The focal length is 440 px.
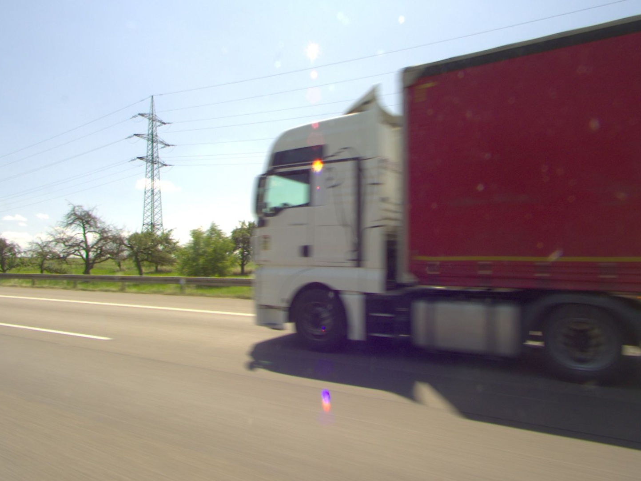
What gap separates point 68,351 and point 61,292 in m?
14.1

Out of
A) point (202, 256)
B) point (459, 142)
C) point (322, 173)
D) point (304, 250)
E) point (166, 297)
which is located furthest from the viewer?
point (202, 256)

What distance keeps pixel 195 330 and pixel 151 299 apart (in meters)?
7.79

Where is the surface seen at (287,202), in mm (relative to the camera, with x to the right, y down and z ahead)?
(-524, -585, 6963)

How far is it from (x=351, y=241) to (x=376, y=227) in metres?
0.45

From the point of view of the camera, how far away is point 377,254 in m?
6.44

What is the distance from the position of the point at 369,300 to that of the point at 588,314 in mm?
2858

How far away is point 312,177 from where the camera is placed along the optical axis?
714 centimetres

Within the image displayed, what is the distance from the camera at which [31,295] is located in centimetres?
1731

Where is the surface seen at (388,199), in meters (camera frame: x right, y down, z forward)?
(1.00, -0.57, 6.39)

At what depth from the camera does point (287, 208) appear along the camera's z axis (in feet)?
22.8

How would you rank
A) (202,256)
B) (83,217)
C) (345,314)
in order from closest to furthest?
(345,314) → (202,256) → (83,217)

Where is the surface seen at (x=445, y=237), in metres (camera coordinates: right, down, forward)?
(1.67, -0.04, 5.84)

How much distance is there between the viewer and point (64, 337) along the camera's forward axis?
26.2ft

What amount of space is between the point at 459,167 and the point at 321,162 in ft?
7.19

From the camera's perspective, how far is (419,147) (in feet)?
23.5

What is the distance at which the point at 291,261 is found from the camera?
7.27m

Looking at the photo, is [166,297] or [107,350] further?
[166,297]

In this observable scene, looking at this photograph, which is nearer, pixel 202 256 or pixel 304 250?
pixel 304 250

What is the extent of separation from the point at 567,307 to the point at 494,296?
961 mm

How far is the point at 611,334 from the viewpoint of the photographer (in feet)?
16.6

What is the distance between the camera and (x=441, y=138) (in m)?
5.98

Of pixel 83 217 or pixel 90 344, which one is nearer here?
pixel 90 344
